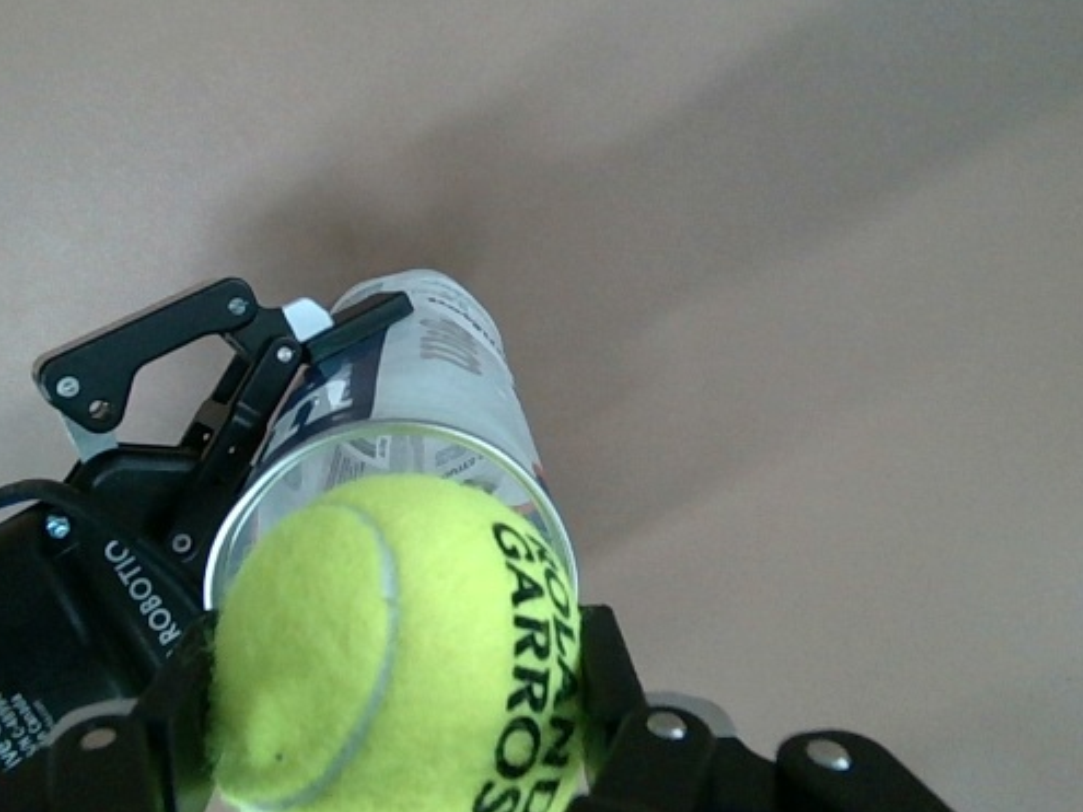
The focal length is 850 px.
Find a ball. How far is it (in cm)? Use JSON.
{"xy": [401, 657], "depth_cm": 11.9}
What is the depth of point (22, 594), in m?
0.193
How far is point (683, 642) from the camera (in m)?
0.444
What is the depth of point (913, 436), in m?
0.391
